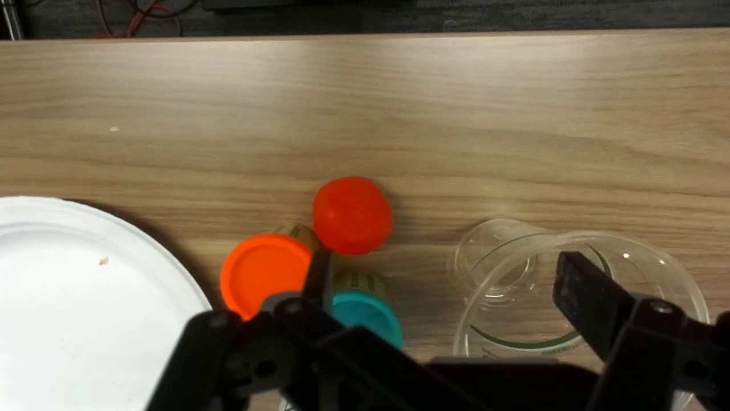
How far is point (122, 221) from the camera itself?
0.801 feet

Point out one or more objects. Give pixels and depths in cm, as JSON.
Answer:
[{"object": "table", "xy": [513, 114], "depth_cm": 24.5}]

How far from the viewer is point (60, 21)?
126.5cm

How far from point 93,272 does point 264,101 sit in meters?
0.157

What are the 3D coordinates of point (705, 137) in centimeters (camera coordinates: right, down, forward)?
(19.8, -4.1, 24.5)

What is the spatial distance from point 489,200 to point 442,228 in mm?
33

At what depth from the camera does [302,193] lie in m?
0.258

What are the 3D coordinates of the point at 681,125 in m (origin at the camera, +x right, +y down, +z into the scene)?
(0.183, -0.048, 0.244)

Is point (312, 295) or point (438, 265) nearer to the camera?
point (312, 295)

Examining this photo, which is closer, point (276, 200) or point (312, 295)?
point (312, 295)

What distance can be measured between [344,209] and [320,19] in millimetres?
1179

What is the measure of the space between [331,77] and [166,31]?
1.263 metres

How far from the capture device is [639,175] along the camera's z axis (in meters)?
0.251

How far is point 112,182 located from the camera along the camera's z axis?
0.259 meters

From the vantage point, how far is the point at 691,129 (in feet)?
0.801

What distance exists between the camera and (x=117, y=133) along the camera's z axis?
0.829 ft

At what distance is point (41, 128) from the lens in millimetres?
253

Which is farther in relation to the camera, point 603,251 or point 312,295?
point 603,251
